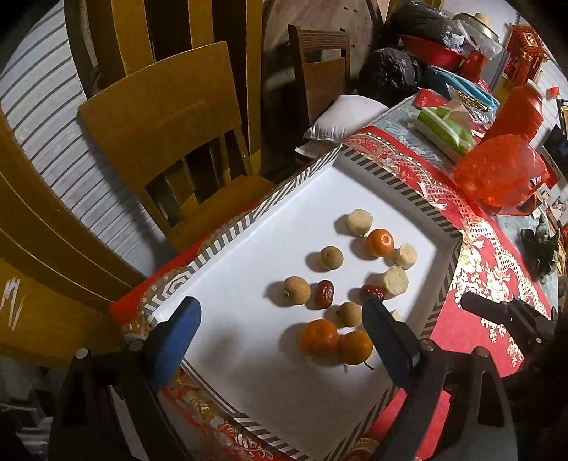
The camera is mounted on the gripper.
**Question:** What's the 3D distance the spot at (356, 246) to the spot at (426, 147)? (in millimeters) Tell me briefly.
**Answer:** Just about 367 millimetres.

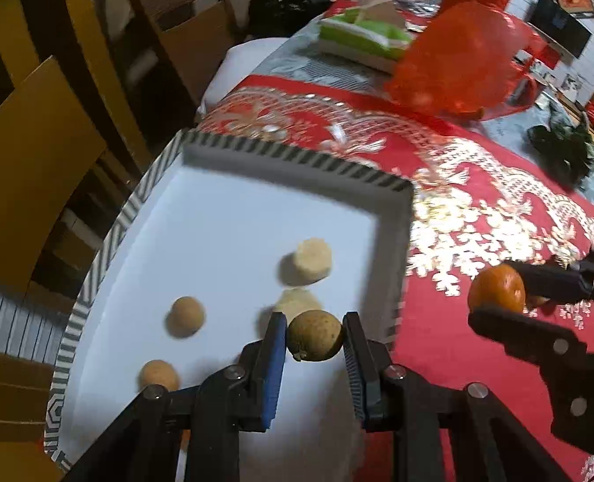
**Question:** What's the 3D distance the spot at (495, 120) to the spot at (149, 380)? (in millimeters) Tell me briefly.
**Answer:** Just about 580 millimetres.

